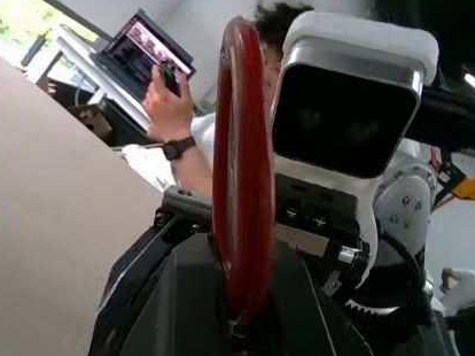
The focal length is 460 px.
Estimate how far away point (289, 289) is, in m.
0.07
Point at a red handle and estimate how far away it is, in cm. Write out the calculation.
Pixel: (243, 200)
Edge pixels: (243, 20), (243, 317)
Size in the image = 317 - 20 = 297 px
Actual size: about 4.6 cm
Depth = focal length * actual size / size in the image = 460 * 4.6 / 297 = 7.1 cm
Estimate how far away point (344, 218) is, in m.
0.15
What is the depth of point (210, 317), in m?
0.07
